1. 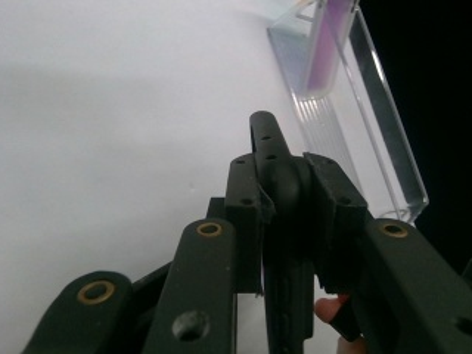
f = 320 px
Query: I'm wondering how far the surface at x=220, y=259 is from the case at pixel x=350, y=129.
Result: 41.0 cm
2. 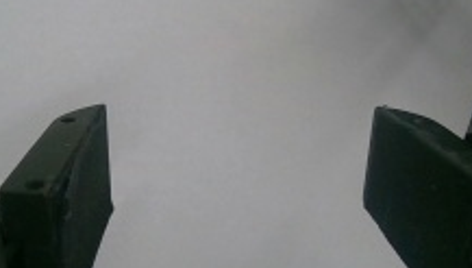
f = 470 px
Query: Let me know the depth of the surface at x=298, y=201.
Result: 22.1 cm
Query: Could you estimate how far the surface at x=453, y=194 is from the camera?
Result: 8.1 cm
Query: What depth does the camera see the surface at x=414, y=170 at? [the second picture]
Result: 9.2 cm
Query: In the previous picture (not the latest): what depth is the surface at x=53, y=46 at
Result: 19.7 cm
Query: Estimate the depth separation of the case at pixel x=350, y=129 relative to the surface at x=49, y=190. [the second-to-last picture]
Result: 25.8 cm
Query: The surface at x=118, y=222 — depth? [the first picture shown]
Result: 19.5 cm
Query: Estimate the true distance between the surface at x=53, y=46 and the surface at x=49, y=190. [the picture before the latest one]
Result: 9.0 cm
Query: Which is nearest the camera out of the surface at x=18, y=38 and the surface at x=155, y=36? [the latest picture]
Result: The surface at x=18, y=38
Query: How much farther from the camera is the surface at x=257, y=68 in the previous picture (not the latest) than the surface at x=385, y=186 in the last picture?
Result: 22.9 cm
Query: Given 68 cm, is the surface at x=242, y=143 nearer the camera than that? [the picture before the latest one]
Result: Yes
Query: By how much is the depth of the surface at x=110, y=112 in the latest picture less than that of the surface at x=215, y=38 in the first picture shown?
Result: 11.7 cm
